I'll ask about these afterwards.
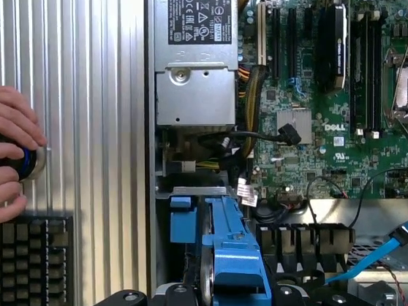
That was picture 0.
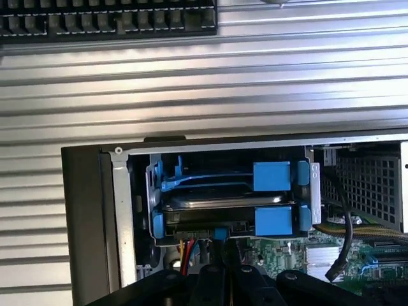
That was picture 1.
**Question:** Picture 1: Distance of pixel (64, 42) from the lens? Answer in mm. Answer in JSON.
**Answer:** {"answer_mm": 332}

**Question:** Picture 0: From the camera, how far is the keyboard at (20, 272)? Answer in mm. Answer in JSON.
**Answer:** {"answer_mm": 369}

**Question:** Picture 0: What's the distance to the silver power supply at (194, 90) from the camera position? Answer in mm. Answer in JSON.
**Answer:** {"answer_mm": 232}

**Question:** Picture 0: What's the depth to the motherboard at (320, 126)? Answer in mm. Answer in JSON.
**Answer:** {"answer_mm": 375}

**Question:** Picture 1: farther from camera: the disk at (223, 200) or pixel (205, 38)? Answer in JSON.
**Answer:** {"answer": "pixel (205, 38)"}

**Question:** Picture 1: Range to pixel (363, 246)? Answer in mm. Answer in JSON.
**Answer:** {"answer_mm": 319}

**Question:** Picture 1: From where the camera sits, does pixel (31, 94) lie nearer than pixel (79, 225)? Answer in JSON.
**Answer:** {"answer": false}

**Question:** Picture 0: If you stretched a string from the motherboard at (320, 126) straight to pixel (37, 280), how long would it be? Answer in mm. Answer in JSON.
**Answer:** {"answer_mm": 422}

